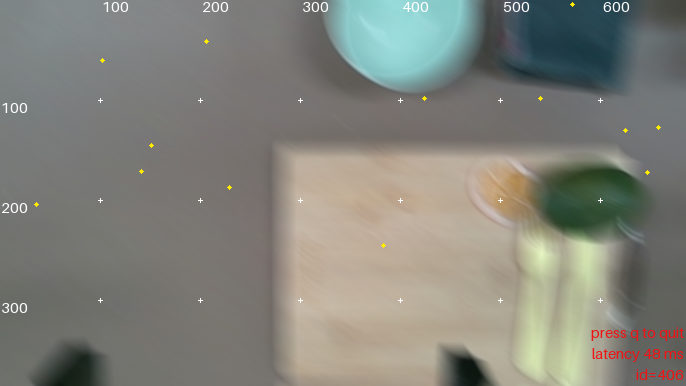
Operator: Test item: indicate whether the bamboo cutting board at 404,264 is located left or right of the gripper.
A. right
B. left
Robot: A.
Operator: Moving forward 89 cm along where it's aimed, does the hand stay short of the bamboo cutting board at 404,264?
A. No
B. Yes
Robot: A.
